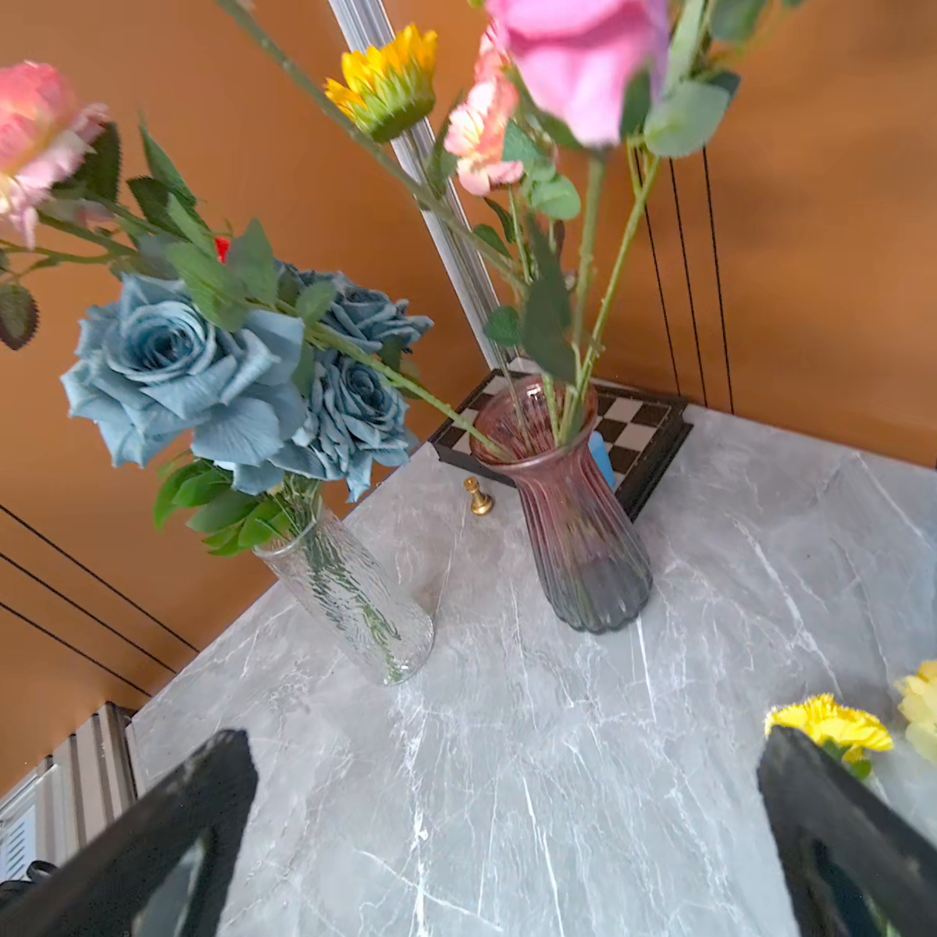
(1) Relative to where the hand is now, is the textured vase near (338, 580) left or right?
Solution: left
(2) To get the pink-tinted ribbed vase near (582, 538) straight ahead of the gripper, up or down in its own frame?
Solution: down
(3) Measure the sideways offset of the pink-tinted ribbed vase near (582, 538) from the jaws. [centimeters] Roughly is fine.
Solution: right 6 cm
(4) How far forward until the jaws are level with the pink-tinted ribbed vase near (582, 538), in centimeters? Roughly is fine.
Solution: about 29 cm
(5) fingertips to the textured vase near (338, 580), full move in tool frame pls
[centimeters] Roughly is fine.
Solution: left 15 cm / down 20 cm / forward 30 cm
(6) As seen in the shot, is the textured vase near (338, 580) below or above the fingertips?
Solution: above
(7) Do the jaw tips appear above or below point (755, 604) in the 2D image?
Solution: below
